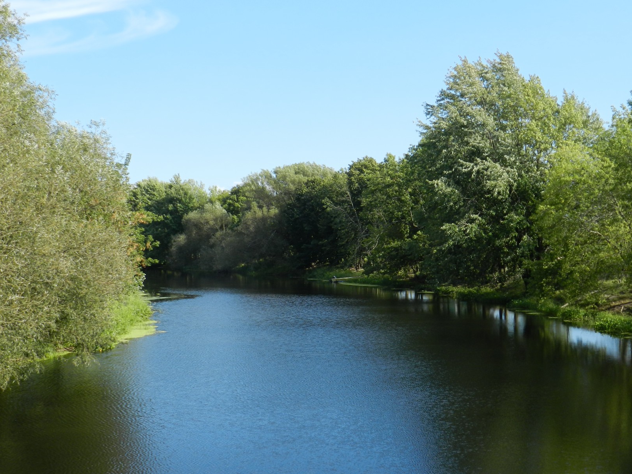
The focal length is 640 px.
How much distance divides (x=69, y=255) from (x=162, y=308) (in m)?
26.7

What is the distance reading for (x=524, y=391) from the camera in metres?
18.9

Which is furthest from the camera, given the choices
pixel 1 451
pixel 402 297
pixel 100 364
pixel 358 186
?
pixel 358 186

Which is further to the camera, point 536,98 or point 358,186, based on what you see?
point 358,186

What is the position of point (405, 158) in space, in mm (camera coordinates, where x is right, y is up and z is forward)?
(7970, 6905, 56344)

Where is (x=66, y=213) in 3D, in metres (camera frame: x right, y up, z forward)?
(-6.53, 0.62, 16.62)

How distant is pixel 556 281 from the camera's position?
34.0m

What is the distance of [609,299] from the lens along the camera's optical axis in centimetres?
3109

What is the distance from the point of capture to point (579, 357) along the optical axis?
2348cm

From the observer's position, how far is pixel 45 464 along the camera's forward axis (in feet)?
43.5

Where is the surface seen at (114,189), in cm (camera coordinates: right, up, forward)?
(-696, 165, 2198)

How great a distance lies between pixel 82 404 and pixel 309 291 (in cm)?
3778

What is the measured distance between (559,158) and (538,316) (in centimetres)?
888

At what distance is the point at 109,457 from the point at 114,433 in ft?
5.24

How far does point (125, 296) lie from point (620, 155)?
20405 millimetres

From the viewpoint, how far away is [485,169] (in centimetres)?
3721

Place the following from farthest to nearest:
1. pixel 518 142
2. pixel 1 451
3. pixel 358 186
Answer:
pixel 358 186 > pixel 518 142 > pixel 1 451

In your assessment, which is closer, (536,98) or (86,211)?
(86,211)

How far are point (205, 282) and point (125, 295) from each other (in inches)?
1802

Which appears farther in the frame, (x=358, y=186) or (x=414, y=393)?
(x=358, y=186)

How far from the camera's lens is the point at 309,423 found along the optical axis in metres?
16.1

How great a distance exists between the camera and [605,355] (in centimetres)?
2370

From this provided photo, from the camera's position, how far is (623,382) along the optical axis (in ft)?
64.4
